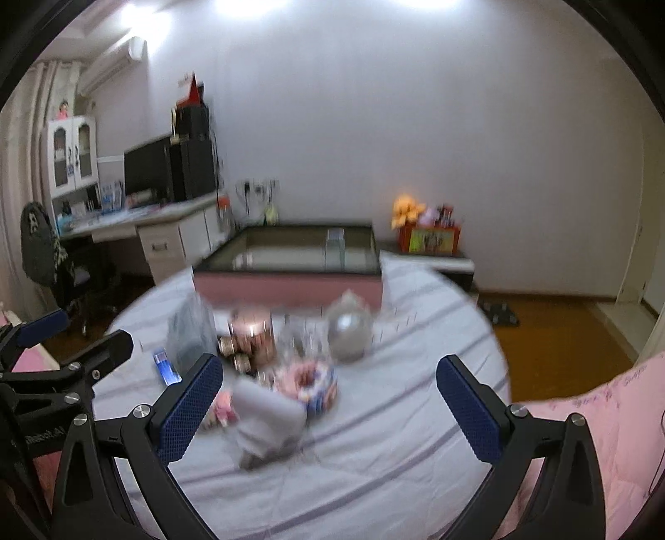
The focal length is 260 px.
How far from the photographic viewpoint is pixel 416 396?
0.679 ft

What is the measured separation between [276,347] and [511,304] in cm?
186.3

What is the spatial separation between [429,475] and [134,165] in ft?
6.613

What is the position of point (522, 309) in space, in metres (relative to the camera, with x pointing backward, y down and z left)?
(-1.451, 0.180, -1.400)

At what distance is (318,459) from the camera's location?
15.8 cm

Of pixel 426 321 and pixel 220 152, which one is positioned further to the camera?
pixel 220 152

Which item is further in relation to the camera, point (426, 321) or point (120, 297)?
point (120, 297)

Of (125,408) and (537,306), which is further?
(537,306)

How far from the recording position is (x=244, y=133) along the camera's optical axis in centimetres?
127.3

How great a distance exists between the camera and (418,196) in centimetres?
135.0

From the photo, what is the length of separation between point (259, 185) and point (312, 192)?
329 millimetres

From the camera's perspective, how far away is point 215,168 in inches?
53.90

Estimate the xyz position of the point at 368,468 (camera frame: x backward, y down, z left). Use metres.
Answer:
(-0.148, 0.133, -0.029)

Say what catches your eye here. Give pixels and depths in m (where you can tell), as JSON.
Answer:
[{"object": "pink blanket", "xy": [603, 416]}, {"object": "grey cloth", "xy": [266, 420], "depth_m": 0.155}]

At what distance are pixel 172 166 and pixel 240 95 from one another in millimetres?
592

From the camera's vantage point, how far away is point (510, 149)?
3.641 feet

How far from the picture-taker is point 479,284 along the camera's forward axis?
156.1cm

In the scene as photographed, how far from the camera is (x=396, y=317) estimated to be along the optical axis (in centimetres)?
31.6
